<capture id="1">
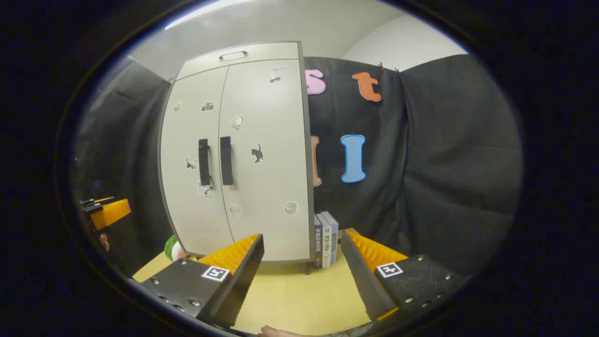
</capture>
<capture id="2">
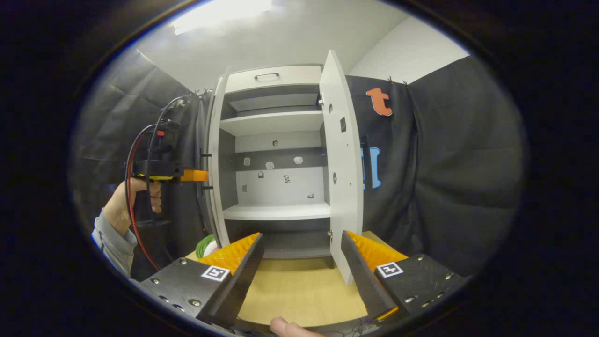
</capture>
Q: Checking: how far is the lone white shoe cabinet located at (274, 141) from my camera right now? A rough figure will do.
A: Somewhere near 85 cm.
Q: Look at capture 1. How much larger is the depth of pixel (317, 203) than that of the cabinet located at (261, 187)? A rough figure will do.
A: It's 45 cm deeper.
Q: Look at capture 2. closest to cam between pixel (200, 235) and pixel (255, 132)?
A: Pixel (255, 132) sits closer.
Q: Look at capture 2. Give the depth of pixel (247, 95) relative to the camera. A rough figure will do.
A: Estimated at 60 cm.
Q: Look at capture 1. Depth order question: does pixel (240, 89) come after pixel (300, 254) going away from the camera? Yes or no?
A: no
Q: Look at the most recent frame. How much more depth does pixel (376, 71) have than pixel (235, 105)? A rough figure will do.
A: Around 65 cm, I think.
